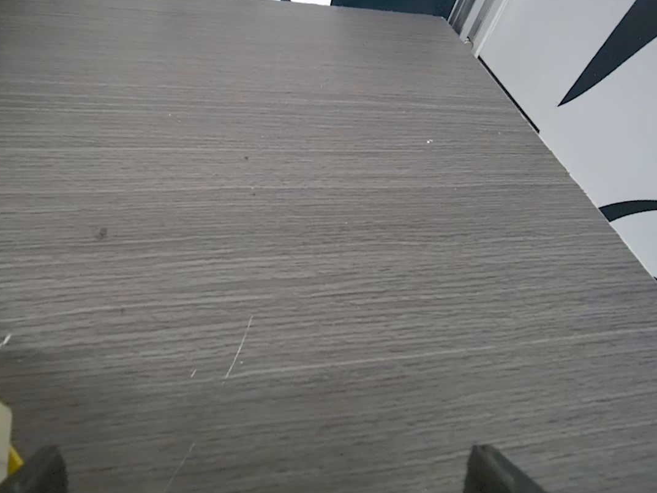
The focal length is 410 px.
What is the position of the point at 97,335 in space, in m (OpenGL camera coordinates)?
(-0.092, -0.033, -0.153)

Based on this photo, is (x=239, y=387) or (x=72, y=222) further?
(x=72, y=222)

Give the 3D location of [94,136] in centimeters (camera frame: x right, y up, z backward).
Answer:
(-13.5, 5.9, -21.7)

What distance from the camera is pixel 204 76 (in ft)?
0.920

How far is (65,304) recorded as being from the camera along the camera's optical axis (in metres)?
0.156

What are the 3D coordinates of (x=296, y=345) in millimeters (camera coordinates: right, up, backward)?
(-15, -40, -177)

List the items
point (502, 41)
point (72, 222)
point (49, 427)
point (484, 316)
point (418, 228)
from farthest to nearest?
point (502, 41)
point (418, 228)
point (484, 316)
point (72, 222)
point (49, 427)

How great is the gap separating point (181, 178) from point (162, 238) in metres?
0.041

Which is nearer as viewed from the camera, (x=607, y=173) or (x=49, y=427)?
(x=49, y=427)

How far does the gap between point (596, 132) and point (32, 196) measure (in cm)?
40.8

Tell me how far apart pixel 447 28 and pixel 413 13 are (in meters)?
0.060

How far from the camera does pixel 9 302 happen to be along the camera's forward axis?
0.489ft

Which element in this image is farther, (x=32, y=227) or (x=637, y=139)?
(x=637, y=139)

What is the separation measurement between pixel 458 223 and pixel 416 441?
12.7cm

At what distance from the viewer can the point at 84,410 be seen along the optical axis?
136mm

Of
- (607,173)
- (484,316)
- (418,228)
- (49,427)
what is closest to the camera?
(49,427)

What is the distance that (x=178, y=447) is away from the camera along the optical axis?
5.44 inches

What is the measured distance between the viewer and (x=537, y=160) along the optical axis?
31.2 centimetres

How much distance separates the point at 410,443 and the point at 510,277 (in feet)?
0.362

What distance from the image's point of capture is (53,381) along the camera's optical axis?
0.138m

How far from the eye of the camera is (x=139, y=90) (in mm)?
253

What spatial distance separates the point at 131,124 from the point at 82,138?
0.095 ft

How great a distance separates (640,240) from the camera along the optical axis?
0.340 metres
